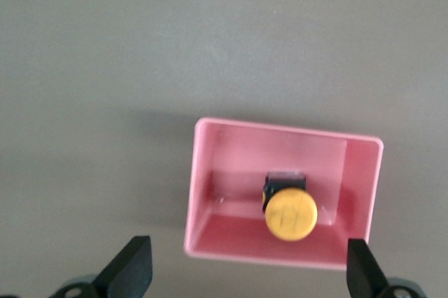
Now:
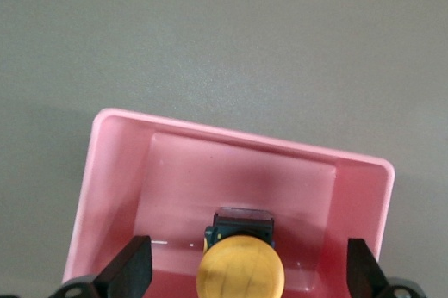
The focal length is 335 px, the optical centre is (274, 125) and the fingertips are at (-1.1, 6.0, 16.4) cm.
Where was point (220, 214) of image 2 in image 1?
[269, 177]
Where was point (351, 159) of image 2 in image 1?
[355, 138]
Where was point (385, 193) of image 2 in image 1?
[378, 159]
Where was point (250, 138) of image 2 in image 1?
[287, 129]
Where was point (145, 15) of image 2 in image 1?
[203, 39]
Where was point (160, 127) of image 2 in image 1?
[229, 123]
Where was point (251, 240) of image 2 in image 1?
[295, 191]
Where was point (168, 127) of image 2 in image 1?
[235, 124]
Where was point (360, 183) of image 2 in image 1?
[362, 152]
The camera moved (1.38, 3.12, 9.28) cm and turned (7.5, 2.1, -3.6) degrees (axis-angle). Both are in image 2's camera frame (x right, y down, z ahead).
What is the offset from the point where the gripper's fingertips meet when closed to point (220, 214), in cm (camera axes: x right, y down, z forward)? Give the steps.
In image 1: (269, 177)
Lens distortion: small
Without the rotation = (269, 177) rotated by (-7.5, -2.1, 3.6) degrees = (252, 222)
Disparity in x = 252 - 220 = 32 px
Pixels from centre = 252 - 274 = -22 px
Depth = (focal length * move right - pixels from centre * move ahead) / disparity = (335 * 1.38 - (-22) * 9.28) / 32 = (462.3 - (-204.16)) / 32 = 666.46 / 32 = 20.8 cm
Right of the camera = (x - centre x) * depth / focal length = (220 - 274) * 20.8 / 335 = -3.4 cm
Down from the camera = (y - centre y) * depth / focal length = (214 - 125) * 20.8 / 335 = 5.5 cm
From the fingertips = (right, down, depth) - fingertips = (-3.4, 5.5, 20.8) - (-1.1, 6.0, 16.4) = (-2.3, -0.5, 4.4) cm
Is that point where the fingertips would close? no
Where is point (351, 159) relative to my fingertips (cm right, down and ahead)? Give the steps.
In image 1: (355, 138)
Lens distortion: small
Without the rotation = (355, 138) rotated by (-7.5, -2.1, 3.6) degrees = (341, 187)
Disparity in y = 187 - 159 = 28 px
Pixels from centre = 187 - 125 = 62 px
Depth = (focal length * move down - pixels from centre * move ahead) / disparity = (335 * 3.12 - 62 * 9.28) / 28 = (1045.2 - 575.36) / 28 = 469.84 / 28 = 16.8 cm
Right of the camera = (x - centre x) * depth / focal length = (351 - 274) * 16.8 / 335 = 3.9 cm
Down from the camera = (y - centre y) * depth / focal length = (159 - 125) * 16.8 / 335 = 1.7 cm
From the fingertips = (right, down, depth) - fingertips = (3.9, 1.7, 16.8) - (-1.1, 6.0, 16.4) = (5.0, -4.3, 0.4) cm
Is that point where the fingertips would close? no
